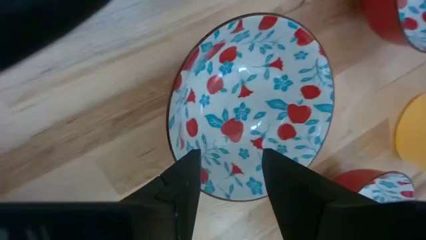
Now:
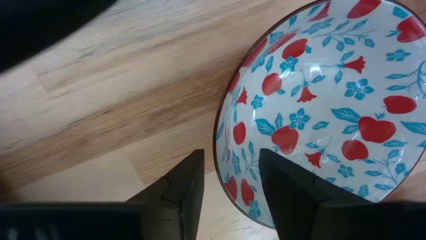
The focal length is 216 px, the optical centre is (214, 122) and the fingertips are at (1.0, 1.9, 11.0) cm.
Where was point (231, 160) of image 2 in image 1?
[185, 148]
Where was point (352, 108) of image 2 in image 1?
[281, 98]
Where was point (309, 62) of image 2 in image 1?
[243, 64]
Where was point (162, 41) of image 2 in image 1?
[117, 54]
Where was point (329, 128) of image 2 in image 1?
[266, 116]
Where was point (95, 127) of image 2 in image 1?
[60, 136]
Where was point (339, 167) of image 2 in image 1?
[277, 146]
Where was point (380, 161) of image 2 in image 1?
[304, 137]
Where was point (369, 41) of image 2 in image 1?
[280, 46]
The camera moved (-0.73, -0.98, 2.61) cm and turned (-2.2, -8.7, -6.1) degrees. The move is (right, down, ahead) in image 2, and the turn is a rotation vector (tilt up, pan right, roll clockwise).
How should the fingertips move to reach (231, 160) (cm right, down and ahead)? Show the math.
Same point in image 1: (185, 148)
Lens distortion: small
Without the rotation = (185, 148) rotated by (2.2, 8.7, 6.1) degrees = (216, 138)
Shift in y = 138 - 160 = -22 px
Pixels from centre = 138 - 122 = 16 px
Depth = (focal length · move down - pixels from centre · move ahead) / shift = (216 · (-0.98) - 16 · 2.61) / (-22) = (-211.68 - 41.76) / (-22) = -253.44 / (-22) = 11.5 cm
Right of the camera = (x - centre x) · depth / focal length = (231 - 214) · 11.5 / 216 = 0.9 cm
Down from the camera = (y - centre y) · depth / focal length = (160 - 122) · 11.5 / 216 = 2.0 cm
Offset = (right, down, depth) - fingertips = (0.9, 2.0, 11.5) - (1.0, 1.9, 11.0) = (-0.1, 0.1, 0.5) cm
Is that point where the fingertips would close? yes
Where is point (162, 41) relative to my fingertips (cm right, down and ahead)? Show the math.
Same point in image 1: (117, 54)
Lens distortion: small
Without the rotation = (117, 54) rotated by (2.2, 8.7, 6.1) degrees = (161, 41)
Shift in x = 161 - 162 = -1 px, too small to triangulate
Depth by eye ≈ 12.9 cm
Right of the camera = (x - centre x) · depth / focal length = (162 - 214) · 12.9 / 216 = -3.1 cm
Down from the camera = (y - centre y) · depth / focal length = (41 - 122) · 12.9 / 216 = -4.8 cm
Offset = (right, down, depth) - fingertips = (-3.1, -4.8, 12.9) - (1.0, 1.9, 11.0) = (-4.1, -6.7, 1.9) cm
Is that point where the fingertips would close? no
